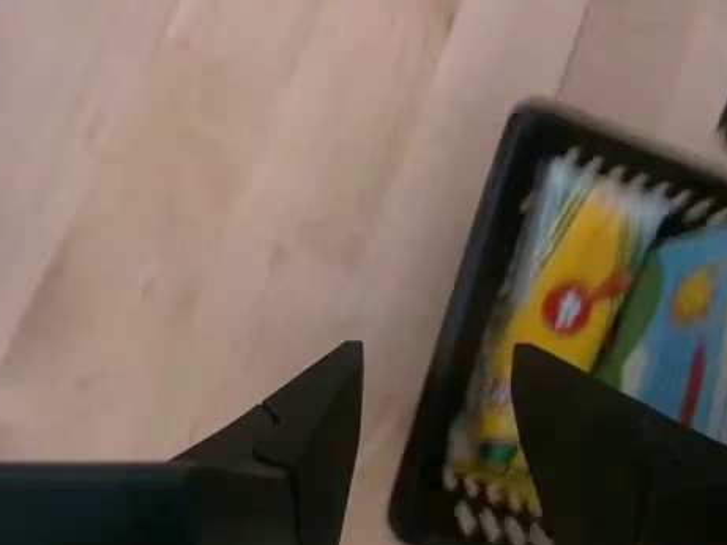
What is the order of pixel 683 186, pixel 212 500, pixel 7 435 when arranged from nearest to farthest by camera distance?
pixel 212 500
pixel 683 186
pixel 7 435

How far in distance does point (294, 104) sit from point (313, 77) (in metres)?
0.013

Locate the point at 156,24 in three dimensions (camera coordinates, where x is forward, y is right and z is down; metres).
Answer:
(0.189, -0.074, -0.090)

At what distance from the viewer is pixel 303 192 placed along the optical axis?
18.2 centimetres

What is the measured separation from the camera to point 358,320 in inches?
6.91

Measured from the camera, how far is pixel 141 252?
0.175 metres

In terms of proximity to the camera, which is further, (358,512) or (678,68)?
(678,68)

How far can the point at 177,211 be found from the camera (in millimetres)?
178

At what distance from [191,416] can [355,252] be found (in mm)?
75

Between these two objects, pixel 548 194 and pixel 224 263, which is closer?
pixel 548 194

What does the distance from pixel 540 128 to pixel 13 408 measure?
17.7cm

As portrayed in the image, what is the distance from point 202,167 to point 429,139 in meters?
0.081

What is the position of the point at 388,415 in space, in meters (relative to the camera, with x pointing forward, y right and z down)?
(0.171, 0.009, 0.048)

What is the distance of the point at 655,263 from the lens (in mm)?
131

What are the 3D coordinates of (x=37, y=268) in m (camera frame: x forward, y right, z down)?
(0.173, -0.105, -0.001)

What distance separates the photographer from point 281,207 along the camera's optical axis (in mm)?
181

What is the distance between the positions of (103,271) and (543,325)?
0.140 metres

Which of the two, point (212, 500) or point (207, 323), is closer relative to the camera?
point (212, 500)

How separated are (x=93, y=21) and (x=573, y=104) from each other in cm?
17.9

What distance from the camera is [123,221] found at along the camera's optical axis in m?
0.177

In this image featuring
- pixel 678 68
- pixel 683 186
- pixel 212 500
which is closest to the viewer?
pixel 212 500

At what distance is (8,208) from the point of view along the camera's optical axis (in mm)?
176

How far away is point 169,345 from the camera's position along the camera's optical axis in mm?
171
